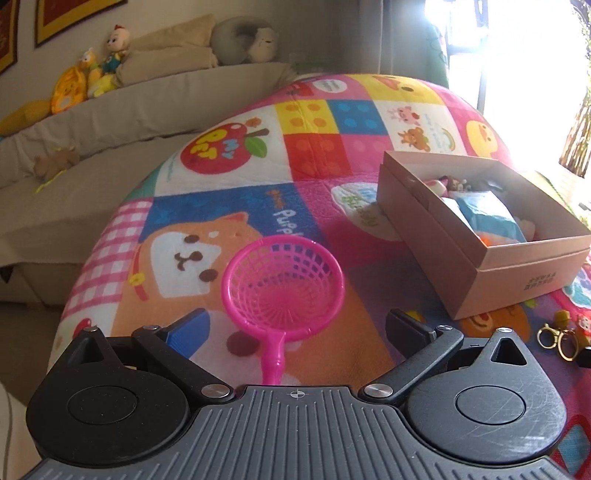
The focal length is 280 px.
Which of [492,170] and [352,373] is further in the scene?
[492,170]

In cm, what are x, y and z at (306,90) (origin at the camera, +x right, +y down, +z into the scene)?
(1.9, -30.7, 49.3)

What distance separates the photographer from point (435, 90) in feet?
1.78

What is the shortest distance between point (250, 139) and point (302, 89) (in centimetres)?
19.4

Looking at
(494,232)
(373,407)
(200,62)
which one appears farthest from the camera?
(200,62)

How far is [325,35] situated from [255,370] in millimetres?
1426

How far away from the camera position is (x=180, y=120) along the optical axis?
1.00 metres

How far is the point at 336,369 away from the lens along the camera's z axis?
159mm

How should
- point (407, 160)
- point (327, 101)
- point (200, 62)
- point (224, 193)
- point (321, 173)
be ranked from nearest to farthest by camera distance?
point (407, 160) → point (224, 193) → point (321, 173) → point (327, 101) → point (200, 62)

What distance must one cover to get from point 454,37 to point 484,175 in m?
3.16

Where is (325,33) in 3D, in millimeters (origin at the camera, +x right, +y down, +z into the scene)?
(140, -1025, 1051)

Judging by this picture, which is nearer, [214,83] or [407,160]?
[407,160]

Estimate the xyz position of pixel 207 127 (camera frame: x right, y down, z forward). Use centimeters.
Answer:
(-36.9, -48.0, 103.3)

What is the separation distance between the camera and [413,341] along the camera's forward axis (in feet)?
0.34

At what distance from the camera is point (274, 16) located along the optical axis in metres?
0.98

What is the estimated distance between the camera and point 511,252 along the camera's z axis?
0.483ft

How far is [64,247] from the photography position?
590 mm

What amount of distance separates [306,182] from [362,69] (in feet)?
2.12

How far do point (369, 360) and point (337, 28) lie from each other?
4.101ft

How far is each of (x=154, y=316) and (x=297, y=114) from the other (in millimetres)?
393

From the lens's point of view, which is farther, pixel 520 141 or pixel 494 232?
pixel 520 141

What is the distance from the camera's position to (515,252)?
14.8 centimetres

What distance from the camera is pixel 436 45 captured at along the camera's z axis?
1089 millimetres
